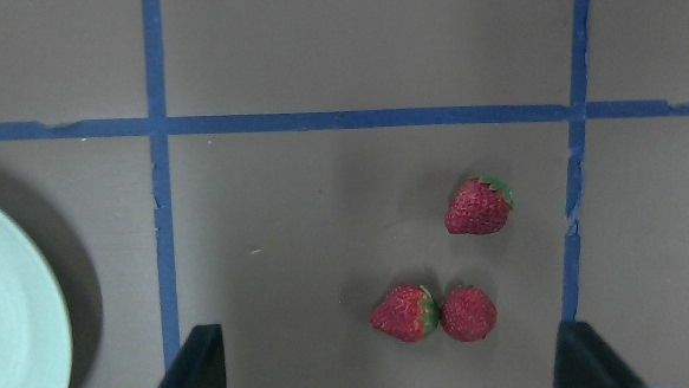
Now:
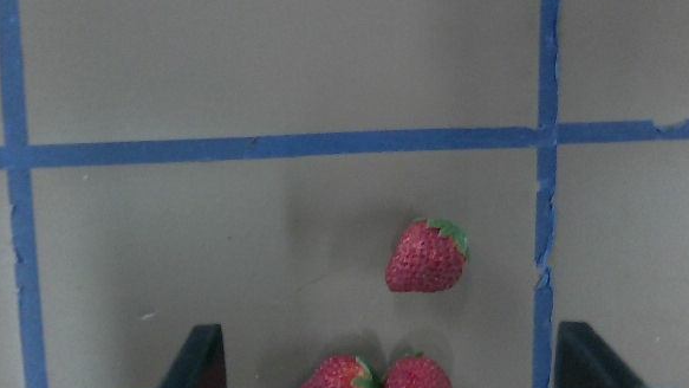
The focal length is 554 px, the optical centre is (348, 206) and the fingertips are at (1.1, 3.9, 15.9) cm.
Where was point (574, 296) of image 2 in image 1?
[598, 243]
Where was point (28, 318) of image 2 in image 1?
[164, 251]
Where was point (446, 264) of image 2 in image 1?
[495, 211]
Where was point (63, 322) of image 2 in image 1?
[190, 255]
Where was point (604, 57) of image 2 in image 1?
[626, 48]
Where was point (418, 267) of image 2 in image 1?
[472, 213]
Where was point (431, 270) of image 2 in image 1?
[483, 215]
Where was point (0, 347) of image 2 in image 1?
[142, 273]
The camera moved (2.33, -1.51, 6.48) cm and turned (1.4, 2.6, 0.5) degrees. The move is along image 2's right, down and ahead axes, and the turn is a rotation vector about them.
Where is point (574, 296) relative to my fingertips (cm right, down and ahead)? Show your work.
In image 1: (598, 243)
Lens distortion: small
Corrected for the turn = (598, 243) rotated by (-1.4, -2.6, -0.5) degrees = (569, 254)
Parallax in y = 254 − 296 = -42 px
Pixels from centre = 254 − 206 = 48 px
Depth = (focal length × move down − pixels from centre × move ahead) ÷ parallax = (554 × (-1.51) − 48 × 6.48) ÷ (-42) = (-836.54 − 311.04) ÷ (-42) = -1147.58 ÷ (-42) = 27.3 cm
Right of the camera = (x − centre x) × depth ÷ focal length = (574 − 348) × 27.3 ÷ 554 = 11.1 cm
Down from the camera = (y − centre y) × depth ÷ focal length = (296 − 206) × 27.3 ÷ 554 = 4.4 cm
From the fingertips = (right, down, depth) − fingertips = (11.1, 4.4, 27.3) − (1.1, 3.9, 15.9) = (10.0, 0.5, 11.4) cm
Is that point where the fingertips would close? no
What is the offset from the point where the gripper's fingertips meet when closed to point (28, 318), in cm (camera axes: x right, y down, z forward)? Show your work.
In image 1: (164, 251)
Lens distortion: small
Corrected for the turn = (164, 251) rotated by (-1.4, -2.6, -0.5) degrees = (136, 267)
Parallax in x = 136 − 28 = 108 px
Pixels from centre = 136 − 348 = -212 px
Depth = (focal length × move right − pixels from centre × move ahead) ÷ parallax = (554 × 2.33 − (-212) × 6.48) ÷ 108 = (1290.82 − (-1373.76)) ÷ 108 = 2664.58 ÷ 108 = 24.7 cm
Right of the camera = (x − centre x) × depth ÷ focal length = (28 − 348) × 24.7 ÷ 554 = -14.3 cm
Down from the camera = (y − centre y) × depth ÷ focal length = (318 − 206) × 24.7 ÷ 554 = 5.0 cm
From the fingertips = (right, down, depth) − fingertips = (-14.3, 5.0, 24.7) − (1.1, 3.9, 15.9) = (-15.4, 1.1, 8.8) cm
Is that point where the fingertips would close? no
